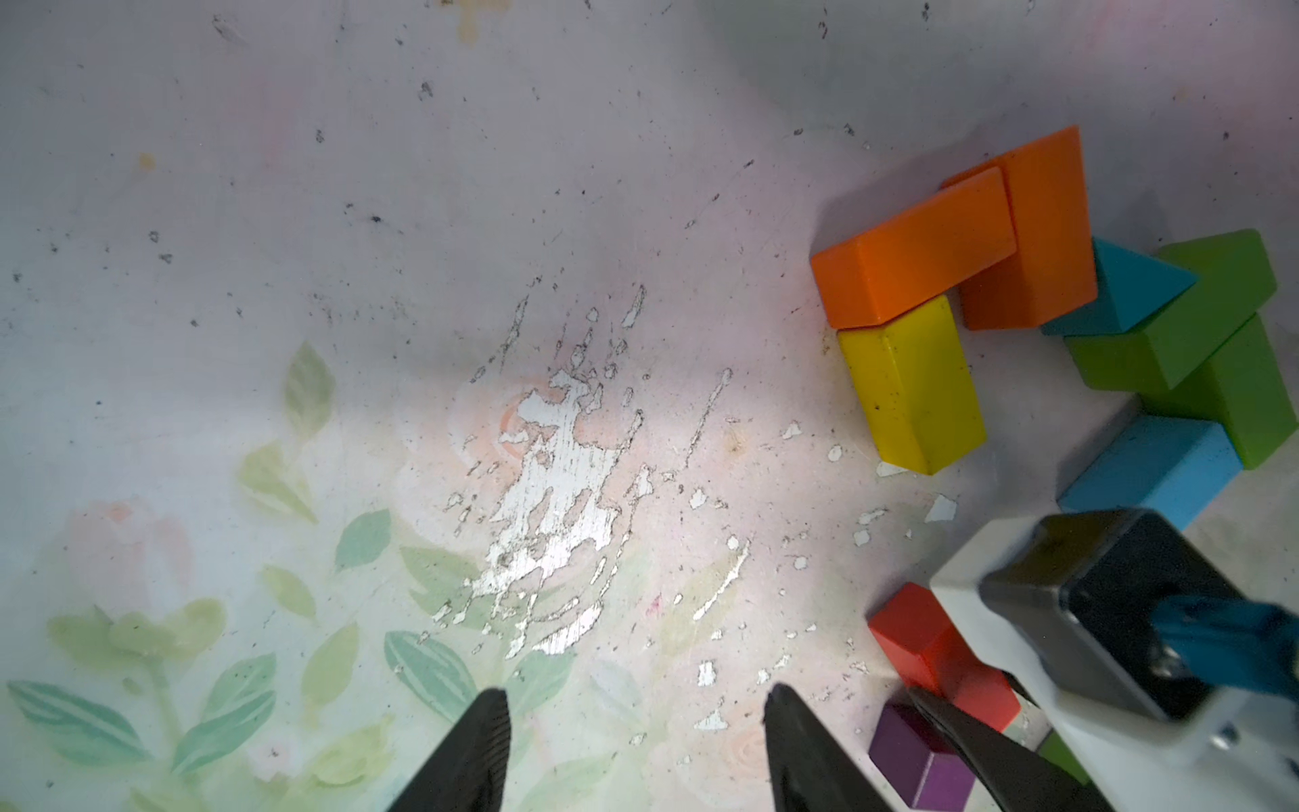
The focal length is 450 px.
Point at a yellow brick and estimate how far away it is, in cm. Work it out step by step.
Pixel: (911, 386)
Edge pixels: (893, 321), (945, 467)
Apparent span = sqrt((945 - 893)^2 + (467 - 321)^2) = 155 px
Physical span ≈ 5.8 cm
Depth = focal length * physical span / apparent span = 450 * 5.8 / 155 = 16.8 cm
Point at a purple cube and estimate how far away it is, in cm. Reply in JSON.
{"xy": [913, 766], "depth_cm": 20.4}
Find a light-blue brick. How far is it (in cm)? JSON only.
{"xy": [1152, 463], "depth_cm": 20.1}
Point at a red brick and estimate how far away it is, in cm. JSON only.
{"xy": [927, 646], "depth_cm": 18.9}
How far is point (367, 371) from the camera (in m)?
0.162
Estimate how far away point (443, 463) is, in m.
0.171
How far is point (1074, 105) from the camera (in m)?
0.189
